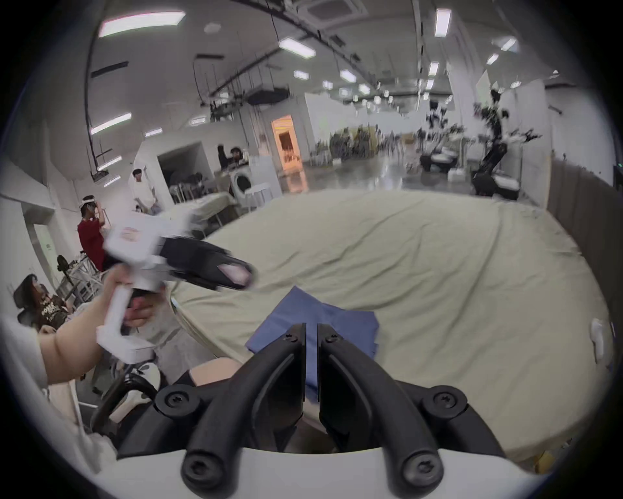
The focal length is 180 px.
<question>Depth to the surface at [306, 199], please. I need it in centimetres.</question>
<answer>117.4</answer>
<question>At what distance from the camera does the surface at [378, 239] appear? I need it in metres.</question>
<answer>0.590</answer>
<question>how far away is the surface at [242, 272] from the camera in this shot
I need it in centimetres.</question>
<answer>19.6</answer>
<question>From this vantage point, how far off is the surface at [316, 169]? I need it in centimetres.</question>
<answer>583.4</answer>
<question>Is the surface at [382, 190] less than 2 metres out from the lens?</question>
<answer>yes</answer>
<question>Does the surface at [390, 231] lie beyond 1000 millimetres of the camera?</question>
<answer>no</answer>
